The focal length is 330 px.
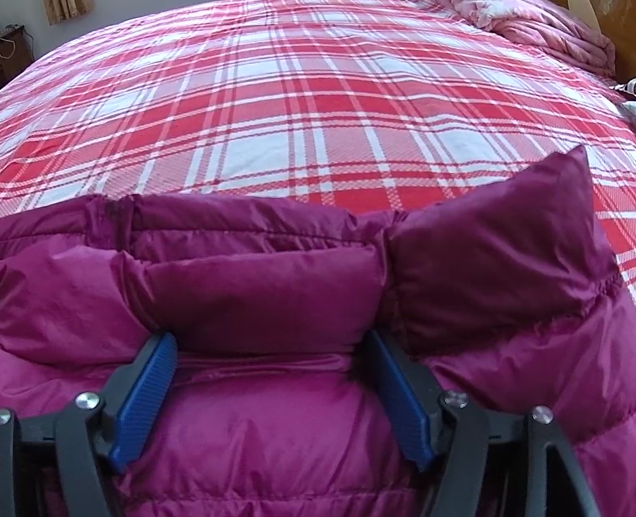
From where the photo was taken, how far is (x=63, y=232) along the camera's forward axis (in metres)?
0.111

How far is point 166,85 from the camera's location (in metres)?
0.305

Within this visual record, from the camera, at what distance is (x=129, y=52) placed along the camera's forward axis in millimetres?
442

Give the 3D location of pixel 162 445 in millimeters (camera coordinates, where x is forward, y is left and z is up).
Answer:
(78, 44, -57)

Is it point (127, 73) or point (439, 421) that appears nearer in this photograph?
point (439, 421)

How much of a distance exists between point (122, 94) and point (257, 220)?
1.085 ft

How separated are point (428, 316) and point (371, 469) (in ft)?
0.178

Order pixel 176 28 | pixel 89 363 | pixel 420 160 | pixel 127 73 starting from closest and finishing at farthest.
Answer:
pixel 89 363 < pixel 420 160 < pixel 127 73 < pixel 176 28

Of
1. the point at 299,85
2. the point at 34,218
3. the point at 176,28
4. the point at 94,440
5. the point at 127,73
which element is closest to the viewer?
the point at 94,440

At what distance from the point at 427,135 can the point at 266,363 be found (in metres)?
0.208

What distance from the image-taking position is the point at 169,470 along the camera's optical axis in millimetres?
73

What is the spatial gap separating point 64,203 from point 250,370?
4.48 inches

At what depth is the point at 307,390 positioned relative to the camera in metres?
0.102

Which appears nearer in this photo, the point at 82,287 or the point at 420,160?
the point at 82,287

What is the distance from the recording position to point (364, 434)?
0.294 feet

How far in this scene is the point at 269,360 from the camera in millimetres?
108

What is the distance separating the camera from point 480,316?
0.103 metres

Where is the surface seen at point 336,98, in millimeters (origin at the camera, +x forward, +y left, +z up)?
(265, -20, 140)

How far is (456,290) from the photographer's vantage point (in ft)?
0.345

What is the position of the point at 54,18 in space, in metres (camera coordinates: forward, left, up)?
(1.122, 1.565, 1.529)

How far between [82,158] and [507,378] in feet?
1.048

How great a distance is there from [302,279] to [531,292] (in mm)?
80

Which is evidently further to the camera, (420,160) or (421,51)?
(421,51)
